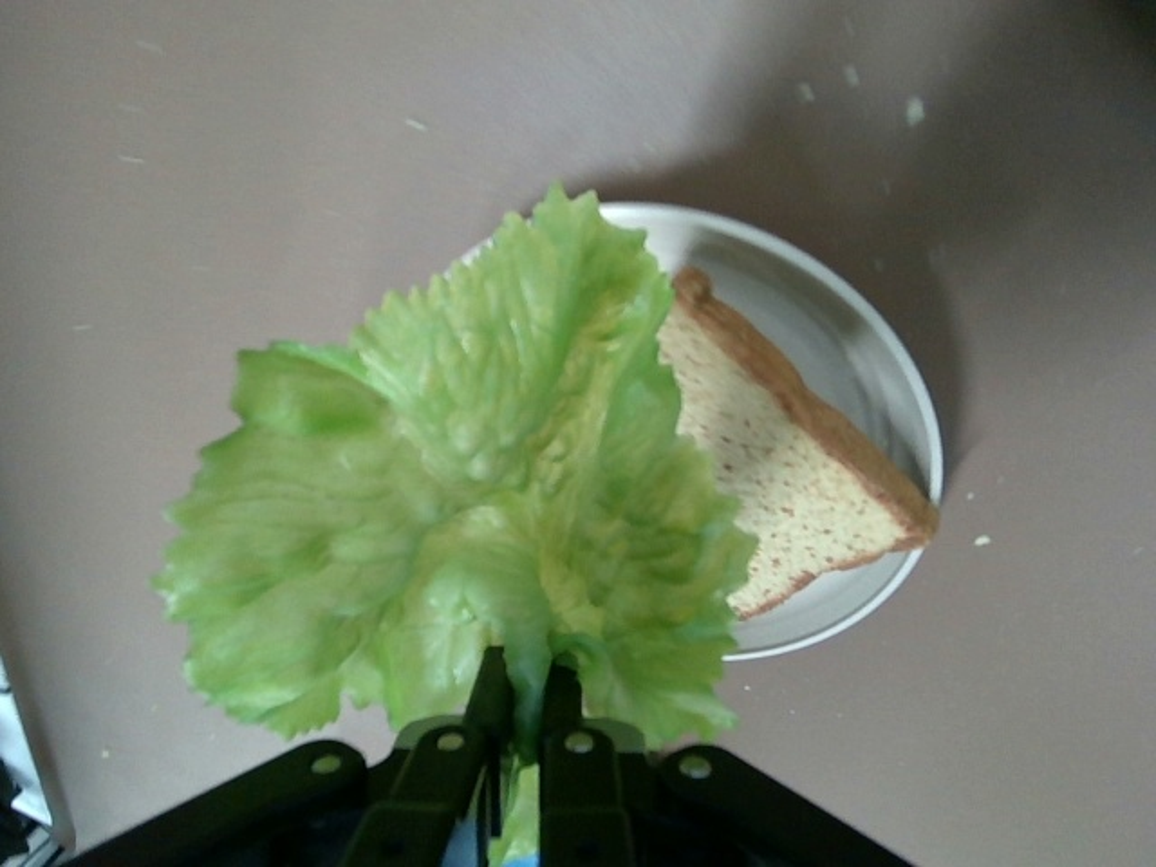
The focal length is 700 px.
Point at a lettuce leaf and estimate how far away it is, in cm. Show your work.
Location: (447, 486)
Edges: (168, 613), (690, 442)
Apparent size = sqrt((690 - 168)**2 + (613 - 442)**2) = 549 px
Actual size ~ 11.4 cm
Depth = focal length * actual size / apparent size = 700 * 11.4 / 549 = 14.5 cm
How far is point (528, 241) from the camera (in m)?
0.151
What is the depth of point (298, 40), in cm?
23.4
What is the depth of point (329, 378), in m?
0.148
